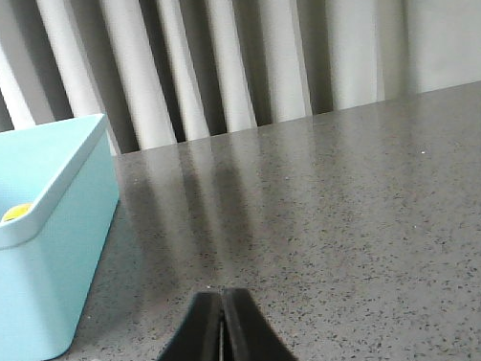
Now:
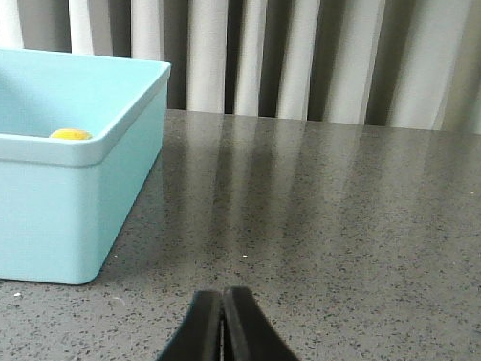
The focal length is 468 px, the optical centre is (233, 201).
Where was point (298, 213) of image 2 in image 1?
[261, 221]
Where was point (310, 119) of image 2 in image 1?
[260, 124]
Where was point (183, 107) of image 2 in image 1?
[137, 148]
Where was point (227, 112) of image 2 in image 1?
[179, 141]
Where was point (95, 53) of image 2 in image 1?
[35, 121]
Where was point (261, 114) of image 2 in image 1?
[213, 133]
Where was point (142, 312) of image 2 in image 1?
out of view
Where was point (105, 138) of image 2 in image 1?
[36, 209]
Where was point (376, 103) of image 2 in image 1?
[317, 92]
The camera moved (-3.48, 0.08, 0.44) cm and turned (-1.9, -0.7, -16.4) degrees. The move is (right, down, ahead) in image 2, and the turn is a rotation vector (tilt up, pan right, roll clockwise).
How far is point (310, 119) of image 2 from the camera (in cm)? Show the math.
Same point in image 1: (260, 124)
Lens distortion: small
Corrected for the turn = (260, 124) rotated by (1.9, 0.7, 16.4) degrees = (289, 120)
Shift in x = 289 - 310 = -21 px
Pixels from centre = 289 - 233 = 56 px
Depth = (focal length * move right - pixels from centre * move ahead) / shift = (468 * (-3.48) - 56 * 0.44) / (-21) = (-1628.64 - 24.64) / (-21) = -1653.28 / (-21) = 78.7 cm
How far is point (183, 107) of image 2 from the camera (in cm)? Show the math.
Same point in image 1: (137, 148)
Lens distortion: small
Corrected for the turn = (137, 148) rotated by (1.9, 0.7, 16.4) degrees = (163, 108)
Shift in x = 163 - 183 = -20 px
Pixels from centre = 163 - 233 = -70 px
Depth = (focal length * move right - pixels from centre * move ahead) / shift = (468 * (-3.48) - (-70) * 0.44) / (-20) = (-1628.64 - (-30.8)) / (-20) = -1597.84 / (-20) = 79.9 cm
